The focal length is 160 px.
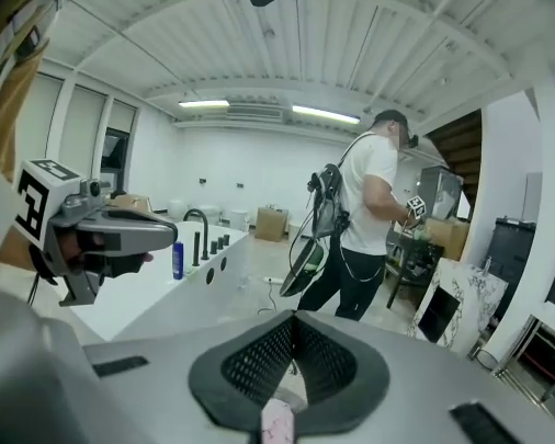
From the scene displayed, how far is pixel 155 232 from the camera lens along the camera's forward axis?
16.6 cm

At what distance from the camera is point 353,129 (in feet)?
11.084

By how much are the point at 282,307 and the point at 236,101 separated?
3.964 m

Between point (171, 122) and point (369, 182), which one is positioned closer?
point (369, 182)

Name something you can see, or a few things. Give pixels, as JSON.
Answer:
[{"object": "pink cloth", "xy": [279, 435]}]

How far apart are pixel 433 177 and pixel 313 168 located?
100.51 inches

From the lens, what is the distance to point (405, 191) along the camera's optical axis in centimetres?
350.7

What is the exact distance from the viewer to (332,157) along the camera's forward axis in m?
3.708

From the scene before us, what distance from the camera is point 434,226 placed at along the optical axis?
146.2cm

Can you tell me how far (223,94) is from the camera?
9.596ft

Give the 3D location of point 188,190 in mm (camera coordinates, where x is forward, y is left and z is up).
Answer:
(4509, 2567, 922)

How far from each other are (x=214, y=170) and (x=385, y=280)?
4.630m

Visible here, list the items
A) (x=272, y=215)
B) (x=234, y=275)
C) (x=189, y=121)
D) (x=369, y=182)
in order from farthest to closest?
(x=189, y=121) → (x=272, y=215) → (x=234, y=275) → (x=369, y=182)

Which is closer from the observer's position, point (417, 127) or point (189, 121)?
point (417, 127)

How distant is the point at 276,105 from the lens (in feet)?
9.604

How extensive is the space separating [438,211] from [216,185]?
4.818m

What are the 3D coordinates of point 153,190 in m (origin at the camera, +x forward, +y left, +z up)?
(3.881, 3.289, 0.860)

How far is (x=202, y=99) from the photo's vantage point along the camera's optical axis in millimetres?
2991
